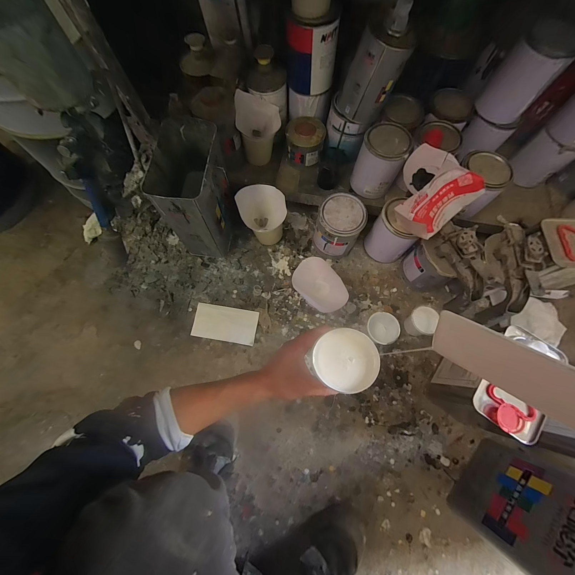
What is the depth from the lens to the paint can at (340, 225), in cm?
63.2
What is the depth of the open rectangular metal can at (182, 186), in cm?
58.5
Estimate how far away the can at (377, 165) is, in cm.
62.6
